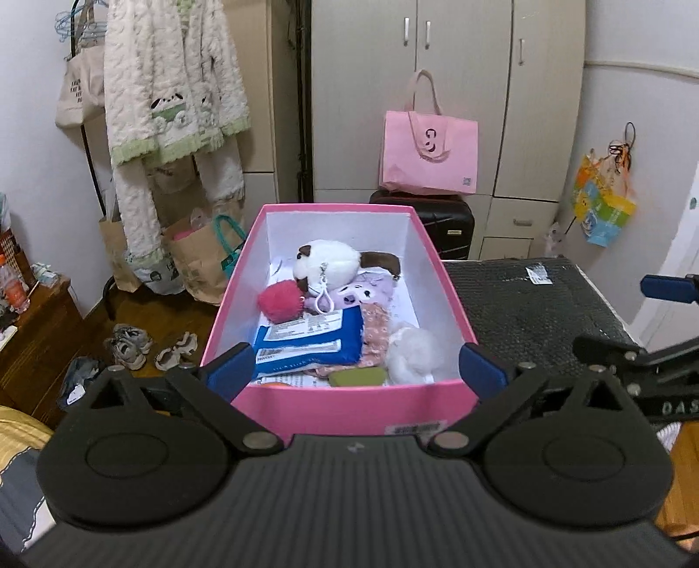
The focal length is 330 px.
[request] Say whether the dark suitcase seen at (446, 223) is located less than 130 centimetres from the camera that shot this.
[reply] Yes
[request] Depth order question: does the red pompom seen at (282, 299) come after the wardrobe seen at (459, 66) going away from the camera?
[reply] No
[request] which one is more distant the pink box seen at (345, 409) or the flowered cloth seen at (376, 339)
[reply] It's the flowered cloth.
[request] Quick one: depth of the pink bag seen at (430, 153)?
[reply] The depth is 98.2 centimetres.
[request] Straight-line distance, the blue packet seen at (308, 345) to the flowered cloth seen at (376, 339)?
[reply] Around 6.7 centimetres.
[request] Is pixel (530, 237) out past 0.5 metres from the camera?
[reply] Yes
